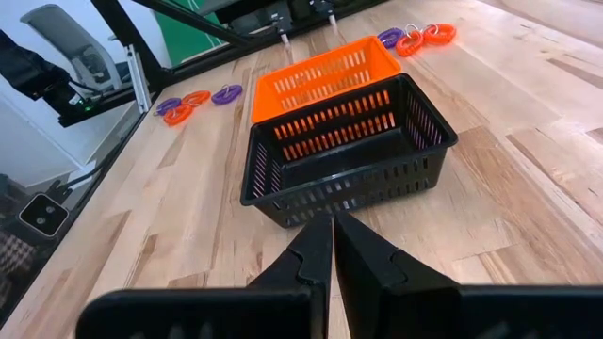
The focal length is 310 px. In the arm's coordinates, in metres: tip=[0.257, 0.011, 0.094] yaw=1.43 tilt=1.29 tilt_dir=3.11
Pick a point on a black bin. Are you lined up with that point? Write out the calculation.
Black bin: at (349, 155)
Where the gripper would land, going straight down: below the image
Gap right in the image: about -0.001 m
Gap up in the image: about 0.171 m
Image right, in the arm's axes = (cos(yaw), sin(yaw)) = (cos(1.43), sin(1.43)) = (0.140, 0.990)
Image up, in the arm's axes = (-sin(yaw), cos(yaw)) = (-0.990, 0.140)
Move = gap right * image right + gap up * image up = -0.001 * (0.140, 0.990) + 0.171 * (-0.990, 0.140) = (-0.169, 0.023) m
Target = tip + move = (0.257, 0.011) + (-0.169, 0.023) = (0.088, 0.034) m
Length of the move = sqrt((-0.169)^2 + 0.023^2) = 0.171 m
Lined up (within 0.02 m)? 0.171 >= 0.02, so no
